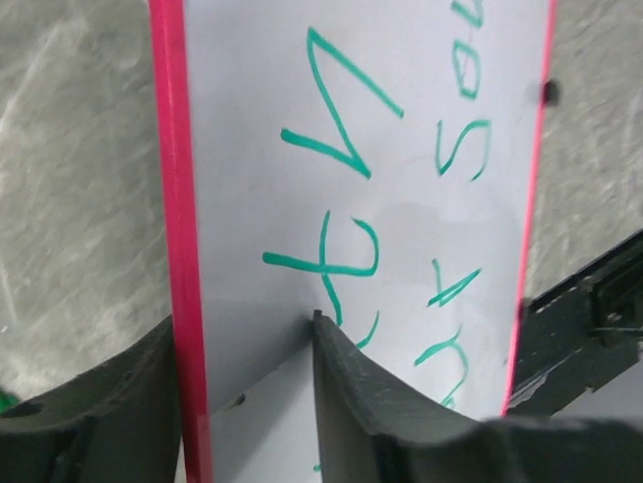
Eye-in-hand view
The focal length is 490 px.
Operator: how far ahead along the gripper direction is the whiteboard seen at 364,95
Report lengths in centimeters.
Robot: 6.5 cm forward.
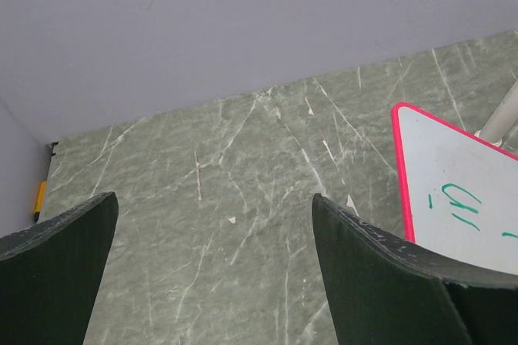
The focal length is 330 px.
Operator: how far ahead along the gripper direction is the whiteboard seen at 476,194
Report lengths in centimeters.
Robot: 10.5 cm forward.
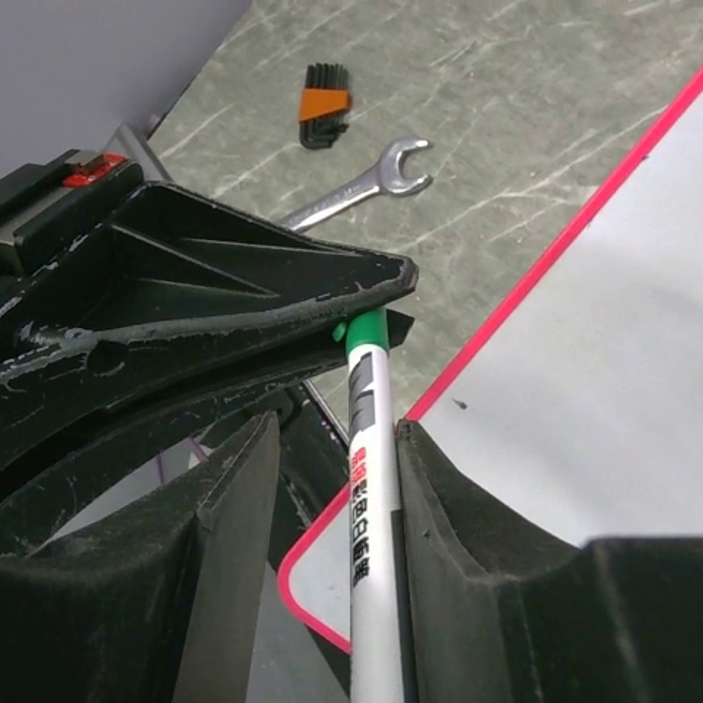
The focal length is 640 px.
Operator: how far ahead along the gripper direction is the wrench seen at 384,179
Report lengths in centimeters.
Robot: 36.1 cm forward.
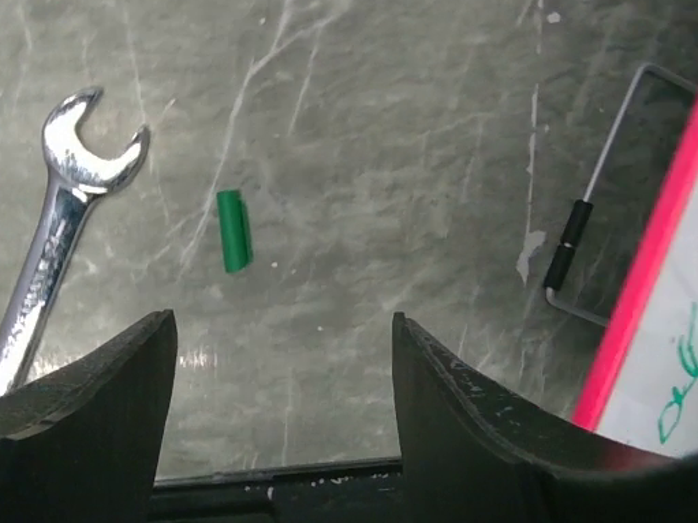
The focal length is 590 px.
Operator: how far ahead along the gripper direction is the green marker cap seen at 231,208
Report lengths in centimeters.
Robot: 12.9 cm forward.
